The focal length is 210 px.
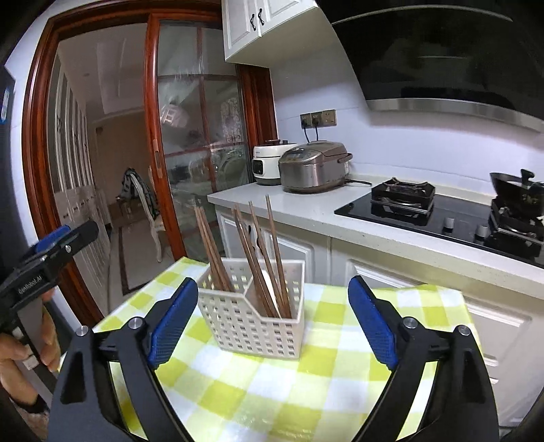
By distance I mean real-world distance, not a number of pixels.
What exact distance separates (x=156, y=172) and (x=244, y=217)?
589mm

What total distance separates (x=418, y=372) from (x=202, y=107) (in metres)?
1.44

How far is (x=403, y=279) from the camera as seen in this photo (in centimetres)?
45.2

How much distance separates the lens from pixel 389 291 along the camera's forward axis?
397 millimetres

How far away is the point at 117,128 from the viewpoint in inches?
140.07

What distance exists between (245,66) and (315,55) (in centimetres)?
53.3

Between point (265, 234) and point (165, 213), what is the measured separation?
0.65m

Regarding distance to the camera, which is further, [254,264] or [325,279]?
[325,279]

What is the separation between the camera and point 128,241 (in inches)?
113.76

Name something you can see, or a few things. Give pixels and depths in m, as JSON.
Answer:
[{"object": "yellow-green checked cloth", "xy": [306, 391], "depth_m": 0.229}, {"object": "white kitchen cabinets", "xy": [374, 272], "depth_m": 0.522}, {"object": "white perforated utensil basket", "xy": [252, 323], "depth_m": 0.265}]

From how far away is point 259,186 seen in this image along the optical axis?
3.899 feet

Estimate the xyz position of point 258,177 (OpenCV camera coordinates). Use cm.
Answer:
(-8.7, -26.5, 116.4)

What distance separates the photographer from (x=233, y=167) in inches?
55.66

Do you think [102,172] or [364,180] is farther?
[102,172]

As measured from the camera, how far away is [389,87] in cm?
63.1

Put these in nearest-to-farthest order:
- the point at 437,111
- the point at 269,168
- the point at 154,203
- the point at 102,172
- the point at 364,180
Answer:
the point at 437,111
the point at 364,180
the point at 269,168
the point at 154,203
the point at 102,172

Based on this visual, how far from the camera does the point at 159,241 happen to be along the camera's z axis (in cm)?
213.0

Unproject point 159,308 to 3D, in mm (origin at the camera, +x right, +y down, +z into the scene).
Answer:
(-56, 41, 86)
